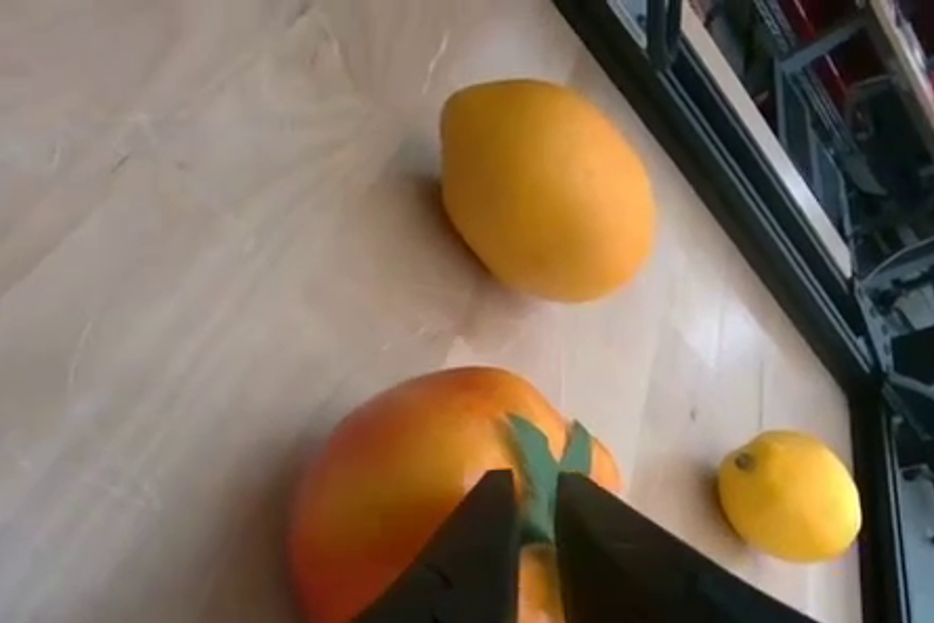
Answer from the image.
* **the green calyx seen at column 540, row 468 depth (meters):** 0.122
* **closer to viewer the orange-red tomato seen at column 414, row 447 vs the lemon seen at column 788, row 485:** orange-red tomato
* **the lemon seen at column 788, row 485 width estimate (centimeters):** 5.3
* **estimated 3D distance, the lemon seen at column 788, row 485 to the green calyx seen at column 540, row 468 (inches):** 7.4
